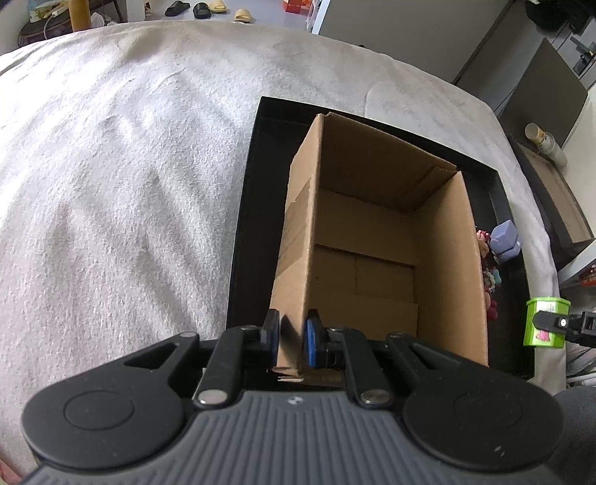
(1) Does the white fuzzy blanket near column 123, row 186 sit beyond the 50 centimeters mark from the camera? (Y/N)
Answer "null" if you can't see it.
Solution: N
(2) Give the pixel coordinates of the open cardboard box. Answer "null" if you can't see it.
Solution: column 376, row 238
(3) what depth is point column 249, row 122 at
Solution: around 34.2 centimeters
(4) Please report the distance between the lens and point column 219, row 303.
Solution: around 24.1 centimeters
